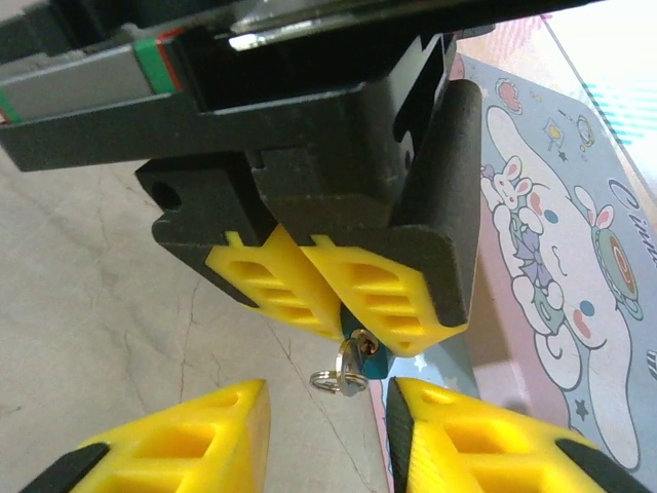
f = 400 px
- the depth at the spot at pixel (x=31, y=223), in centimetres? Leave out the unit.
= 13.1
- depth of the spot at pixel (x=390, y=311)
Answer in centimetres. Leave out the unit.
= 8.1
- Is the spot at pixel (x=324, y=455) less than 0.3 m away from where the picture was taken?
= yes
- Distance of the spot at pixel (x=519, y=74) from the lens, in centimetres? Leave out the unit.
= 37.0
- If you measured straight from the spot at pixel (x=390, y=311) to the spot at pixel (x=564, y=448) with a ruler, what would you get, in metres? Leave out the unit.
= 0.036
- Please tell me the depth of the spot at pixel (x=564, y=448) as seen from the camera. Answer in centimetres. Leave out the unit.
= 6.2
